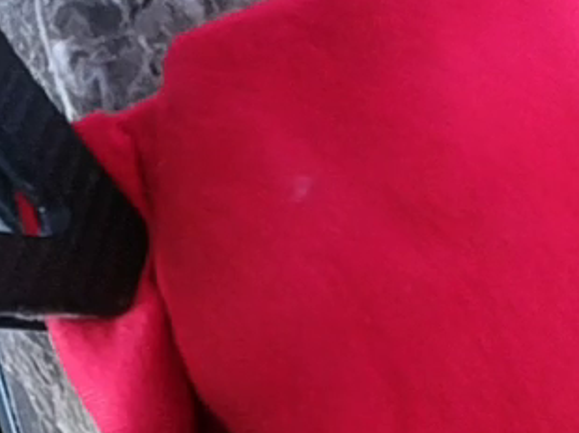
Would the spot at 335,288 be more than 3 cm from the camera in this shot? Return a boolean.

true

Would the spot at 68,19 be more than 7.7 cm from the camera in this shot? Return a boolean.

true

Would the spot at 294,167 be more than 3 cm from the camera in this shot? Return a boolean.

true

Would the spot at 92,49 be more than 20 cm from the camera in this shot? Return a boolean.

false

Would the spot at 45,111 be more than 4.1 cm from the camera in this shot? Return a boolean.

true

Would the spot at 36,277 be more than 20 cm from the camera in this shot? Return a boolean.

false

